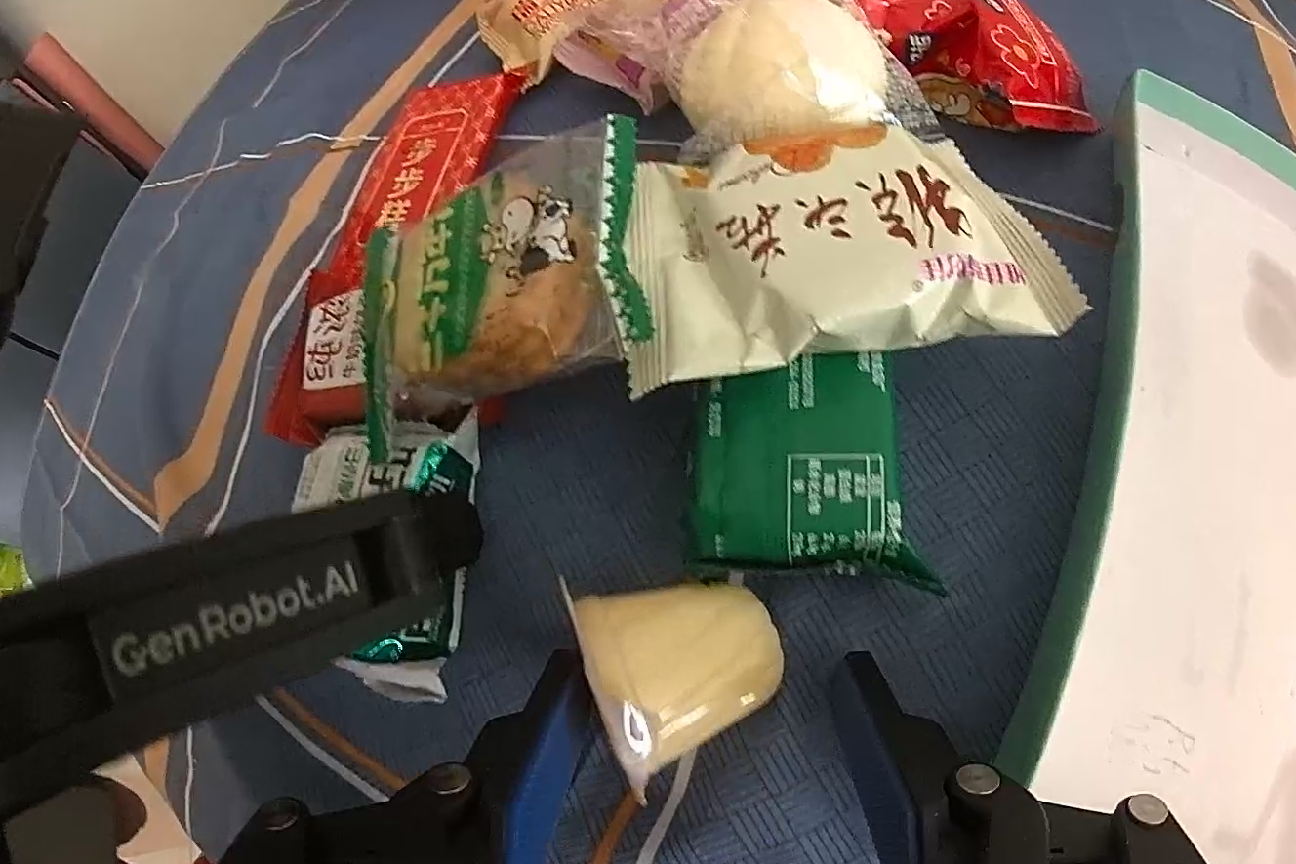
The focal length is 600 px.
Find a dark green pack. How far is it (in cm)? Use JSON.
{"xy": [797, 473], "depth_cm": 11.3}
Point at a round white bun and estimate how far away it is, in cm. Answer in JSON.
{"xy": [792, 72], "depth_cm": 11.6}
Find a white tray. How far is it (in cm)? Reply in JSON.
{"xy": [1075, 599], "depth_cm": 10.0}
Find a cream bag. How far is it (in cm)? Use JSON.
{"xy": [831, 258], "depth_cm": 10.2}
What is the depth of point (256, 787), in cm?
14.6
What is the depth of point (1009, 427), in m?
0.13
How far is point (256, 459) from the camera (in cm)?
17.6
